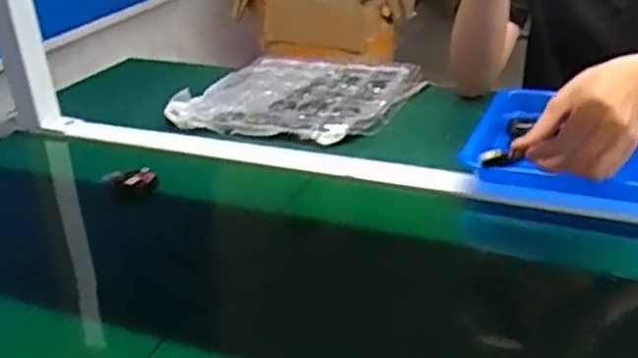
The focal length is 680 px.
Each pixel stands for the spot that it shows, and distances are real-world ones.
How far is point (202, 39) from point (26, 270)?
4.168ft

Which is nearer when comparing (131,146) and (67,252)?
(131,146)

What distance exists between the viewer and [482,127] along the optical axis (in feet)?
2.476

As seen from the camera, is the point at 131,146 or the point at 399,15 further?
the point at 399,15

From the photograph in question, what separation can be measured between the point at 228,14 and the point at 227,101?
46.14 inches

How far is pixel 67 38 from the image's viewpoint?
150.0 cm

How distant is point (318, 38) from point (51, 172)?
47.55 inches

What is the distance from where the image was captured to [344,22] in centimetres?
198.1

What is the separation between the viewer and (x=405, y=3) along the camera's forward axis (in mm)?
1971

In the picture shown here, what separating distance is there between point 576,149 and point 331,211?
0.823 feet

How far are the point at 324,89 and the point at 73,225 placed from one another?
40.3 cm

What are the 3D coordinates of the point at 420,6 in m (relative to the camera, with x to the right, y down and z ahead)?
(0.336, -0.569, 2.234)

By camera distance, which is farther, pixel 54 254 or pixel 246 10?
pixel 246 10

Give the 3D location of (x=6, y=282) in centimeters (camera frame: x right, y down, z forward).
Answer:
(-41.8, 13.9, 90.8)

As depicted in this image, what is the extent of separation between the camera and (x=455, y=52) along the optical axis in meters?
0.890

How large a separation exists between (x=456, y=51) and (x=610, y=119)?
0.354 meters

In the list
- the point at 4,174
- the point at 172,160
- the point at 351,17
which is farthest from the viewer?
the point at 351,17

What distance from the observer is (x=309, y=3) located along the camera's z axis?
195.5cm

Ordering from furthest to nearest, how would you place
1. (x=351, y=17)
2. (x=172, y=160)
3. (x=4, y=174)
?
(x=351, y=17)
(x=4, y=174)
(x=172, y=160)

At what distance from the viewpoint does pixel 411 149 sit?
796 mm

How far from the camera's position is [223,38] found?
2.048 meters

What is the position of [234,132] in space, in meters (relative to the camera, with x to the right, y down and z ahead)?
(-0.105, -0.058, 0.844)

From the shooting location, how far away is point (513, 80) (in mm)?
1033
